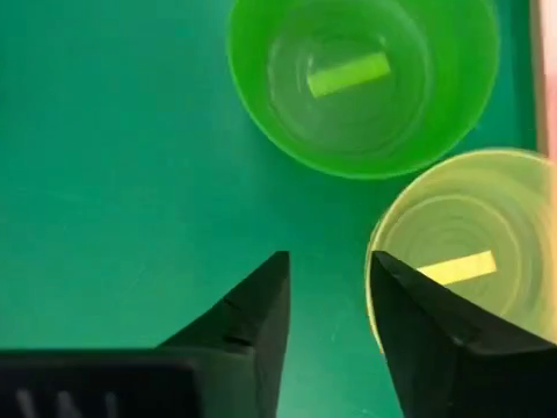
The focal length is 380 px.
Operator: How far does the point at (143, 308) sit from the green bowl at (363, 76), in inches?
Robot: 6.8 in
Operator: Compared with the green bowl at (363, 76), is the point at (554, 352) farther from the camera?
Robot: No
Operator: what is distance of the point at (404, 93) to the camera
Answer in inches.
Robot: 7.9 in
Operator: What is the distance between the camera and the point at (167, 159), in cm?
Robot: 20.6 cm
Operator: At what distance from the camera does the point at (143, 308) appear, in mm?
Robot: 210 mm
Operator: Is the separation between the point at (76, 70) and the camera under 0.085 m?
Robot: No
